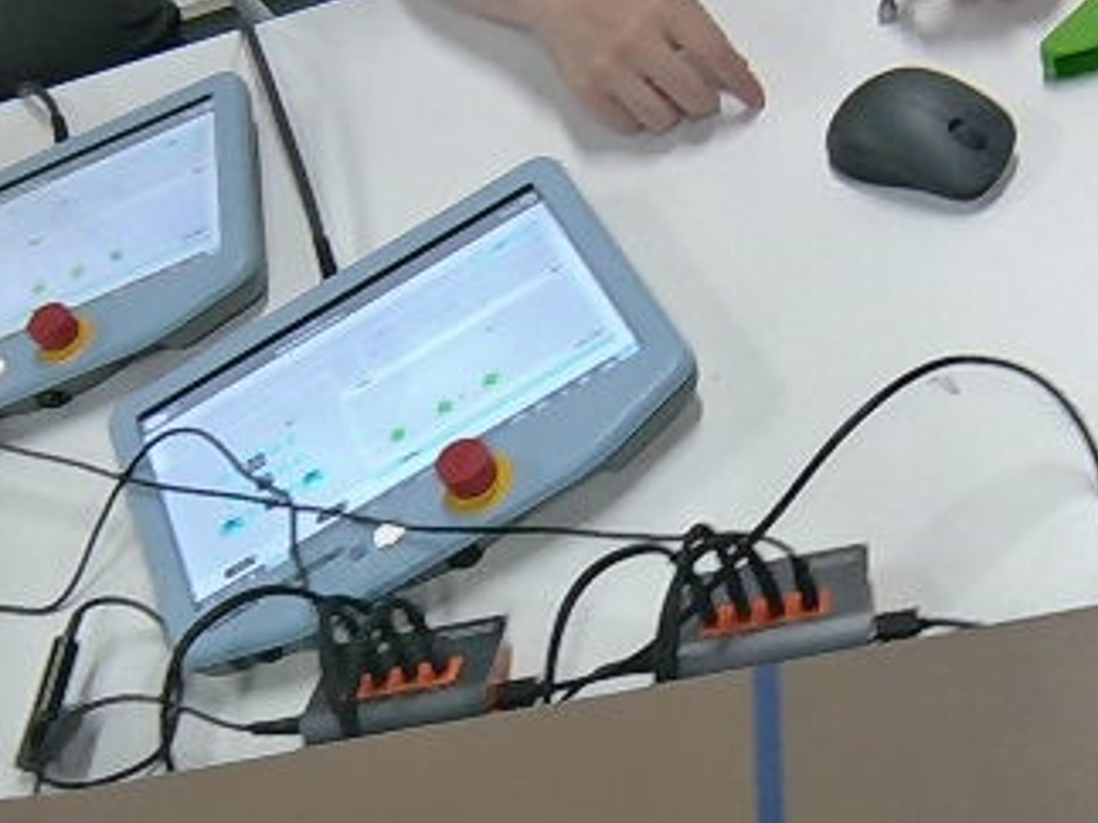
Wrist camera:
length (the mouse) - 3.8 inches
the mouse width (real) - 2.5 inches
